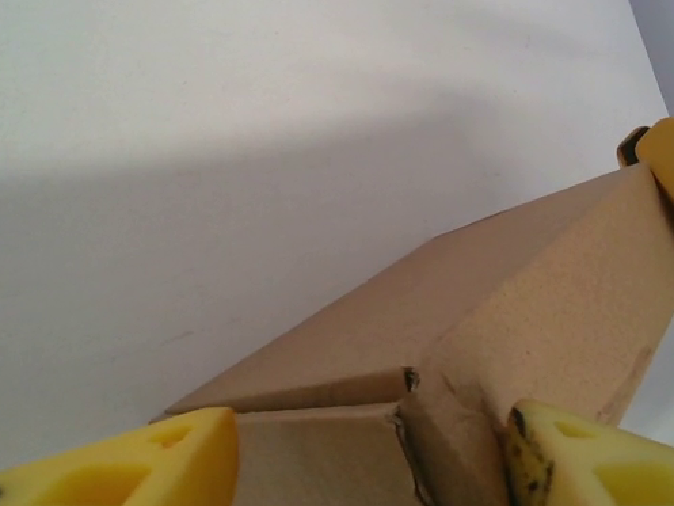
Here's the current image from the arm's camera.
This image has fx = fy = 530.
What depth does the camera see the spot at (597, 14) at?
46.8 cm.
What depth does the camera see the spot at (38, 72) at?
15.3 cm.
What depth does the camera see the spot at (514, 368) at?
9.6 cm.
